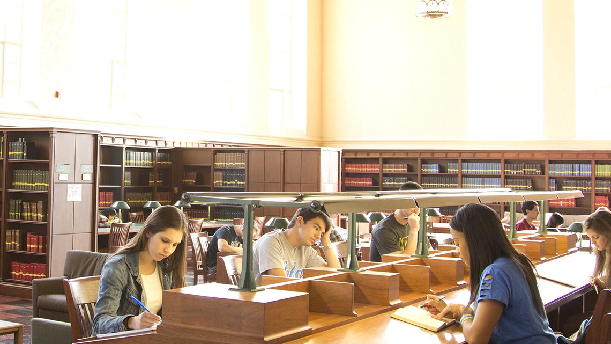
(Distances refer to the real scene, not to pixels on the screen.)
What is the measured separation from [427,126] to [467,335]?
500 inches

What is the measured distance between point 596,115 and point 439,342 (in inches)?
502

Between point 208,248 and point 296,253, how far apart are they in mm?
2804

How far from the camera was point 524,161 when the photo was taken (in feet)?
46.0

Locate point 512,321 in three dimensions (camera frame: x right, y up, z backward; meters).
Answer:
(0.71, -0.52, -2.69)

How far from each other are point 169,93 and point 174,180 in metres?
1.48

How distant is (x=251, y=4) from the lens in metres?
14.0

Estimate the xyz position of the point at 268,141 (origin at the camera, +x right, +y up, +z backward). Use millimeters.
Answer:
(-738, 594, -14606)

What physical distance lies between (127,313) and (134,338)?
76 cm

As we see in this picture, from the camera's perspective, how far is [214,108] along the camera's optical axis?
13.2m

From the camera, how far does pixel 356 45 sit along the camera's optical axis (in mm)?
15728

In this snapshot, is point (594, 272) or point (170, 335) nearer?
point (170, 335)

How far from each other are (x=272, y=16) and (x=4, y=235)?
8274 millimetres

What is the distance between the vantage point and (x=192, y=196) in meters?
2.48

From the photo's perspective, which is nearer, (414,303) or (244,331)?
(244,331)

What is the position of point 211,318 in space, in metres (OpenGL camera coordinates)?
(-0.27, -0.42, -2.14)

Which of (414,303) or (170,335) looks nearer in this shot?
(170,335)

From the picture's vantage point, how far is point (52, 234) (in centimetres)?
763

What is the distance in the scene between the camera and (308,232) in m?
3.80

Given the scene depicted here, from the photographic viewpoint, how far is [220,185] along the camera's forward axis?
11550mm

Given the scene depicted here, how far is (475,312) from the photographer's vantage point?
2618 mm

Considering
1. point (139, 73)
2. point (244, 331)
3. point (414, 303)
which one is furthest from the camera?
point (139, 73)

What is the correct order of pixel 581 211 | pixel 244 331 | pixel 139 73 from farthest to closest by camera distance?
pixel 581 211, pixel 139 73, pixel 244 331
